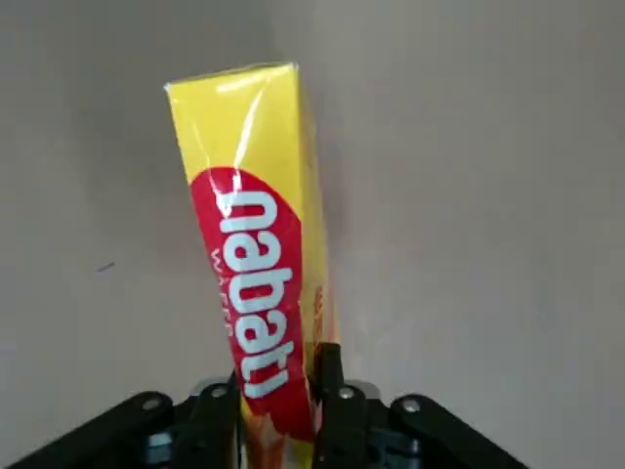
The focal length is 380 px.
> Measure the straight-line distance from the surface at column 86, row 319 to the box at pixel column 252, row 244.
About 18.3 cm.
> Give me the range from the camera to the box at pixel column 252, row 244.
It's about 8.9 cm away.
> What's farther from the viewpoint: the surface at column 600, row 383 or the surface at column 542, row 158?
The farther one is the surface at column 600, row 383.
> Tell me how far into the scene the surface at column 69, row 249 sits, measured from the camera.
About 21.2 cm.
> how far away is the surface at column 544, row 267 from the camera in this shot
The camera is 22.4 cm from the surface at column 544, row 267.
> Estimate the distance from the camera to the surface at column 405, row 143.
The camera is 20.6 cm from the surface at column 405, row 143.
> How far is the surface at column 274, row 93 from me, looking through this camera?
Estimated at 8.2 cm.
